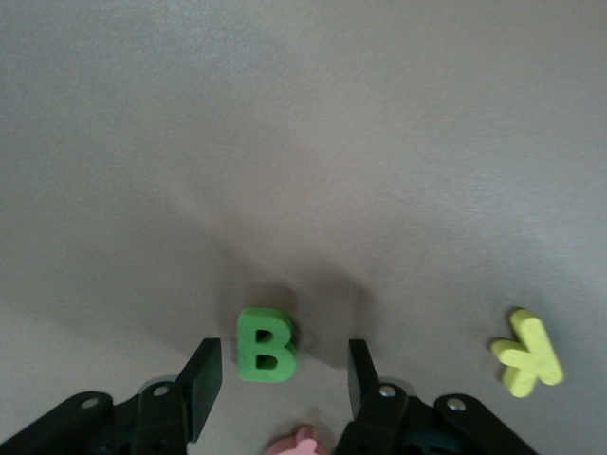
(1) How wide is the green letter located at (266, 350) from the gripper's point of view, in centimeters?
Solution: 2.3 cm
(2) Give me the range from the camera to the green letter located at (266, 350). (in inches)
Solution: 6.1 in
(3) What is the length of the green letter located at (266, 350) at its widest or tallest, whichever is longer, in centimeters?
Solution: 3.2 cm
